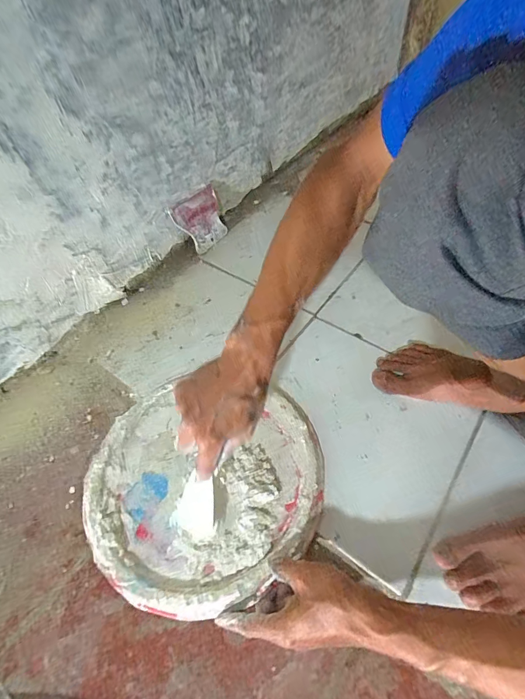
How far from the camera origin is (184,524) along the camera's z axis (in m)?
0.417

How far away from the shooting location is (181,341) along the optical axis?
629 mm

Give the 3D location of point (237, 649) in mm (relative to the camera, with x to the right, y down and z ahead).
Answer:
(-27, 321, 376)

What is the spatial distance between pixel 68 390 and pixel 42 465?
12.4cm

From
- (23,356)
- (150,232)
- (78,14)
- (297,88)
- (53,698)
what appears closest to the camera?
(53,698)

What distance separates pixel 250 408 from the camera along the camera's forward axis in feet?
1.103

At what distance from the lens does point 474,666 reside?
0.258m

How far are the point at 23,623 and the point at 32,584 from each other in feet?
0.121

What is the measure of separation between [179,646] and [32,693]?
0.154m

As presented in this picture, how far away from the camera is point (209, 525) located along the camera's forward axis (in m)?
0.407

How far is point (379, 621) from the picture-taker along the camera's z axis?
298 mm

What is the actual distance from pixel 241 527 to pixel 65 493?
0.841ft

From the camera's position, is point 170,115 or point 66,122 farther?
point 170,115

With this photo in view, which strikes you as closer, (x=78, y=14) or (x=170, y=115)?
(x=78, y=14)

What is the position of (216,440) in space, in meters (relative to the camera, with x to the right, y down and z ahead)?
(-0.041, 0.083, 0.323)

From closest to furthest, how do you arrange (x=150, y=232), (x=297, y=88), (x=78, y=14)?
(x=78, y=14)
(x=150, y=232)
(x=297, y=88)

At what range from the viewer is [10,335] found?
553 millimetres

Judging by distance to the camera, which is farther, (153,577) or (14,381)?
(14,381)

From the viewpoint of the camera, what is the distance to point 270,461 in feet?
1.580

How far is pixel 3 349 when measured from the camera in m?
0.555

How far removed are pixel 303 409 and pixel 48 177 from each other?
0.490 m

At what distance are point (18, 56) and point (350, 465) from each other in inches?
25.76

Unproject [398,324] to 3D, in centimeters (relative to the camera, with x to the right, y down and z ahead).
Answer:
(23.5, -4.2, 61.1)
